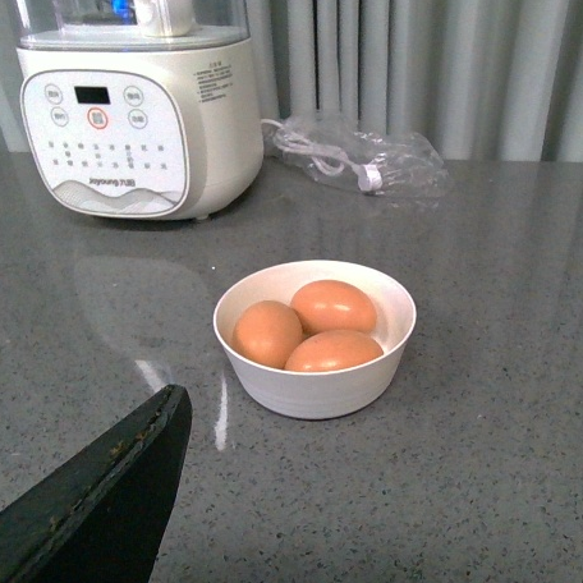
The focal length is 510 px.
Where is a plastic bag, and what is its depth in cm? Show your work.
Location: (340, 156)
Edge pixels: (346, 190), (361, 131)
Size in pixels = sqrt((361 - 346)^2 + (190 - 131)^2) = 61 px
True size: about 7.0 cm
Depth = focal length * true size / size in pixels = 510 * 7.0 / 61 = 58.5 cm
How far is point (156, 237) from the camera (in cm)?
49.5
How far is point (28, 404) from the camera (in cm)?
29.9
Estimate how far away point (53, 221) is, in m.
0.53
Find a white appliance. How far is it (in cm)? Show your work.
Location: (142, 115)
Edge pixels: (22, 102), (255, 81)
Size in pixels = sqrt((255 - 22)^2 + (102 - 81)^2) = 234 px
True size: about 21.5 cm
Depth = focal length * true size / size in pixels = 510 * 21.5 / 234 = 46.9 cm
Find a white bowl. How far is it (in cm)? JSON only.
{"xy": [340, 393], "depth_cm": 26.8}
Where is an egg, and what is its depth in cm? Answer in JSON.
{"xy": [333, 349], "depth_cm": 27.4}
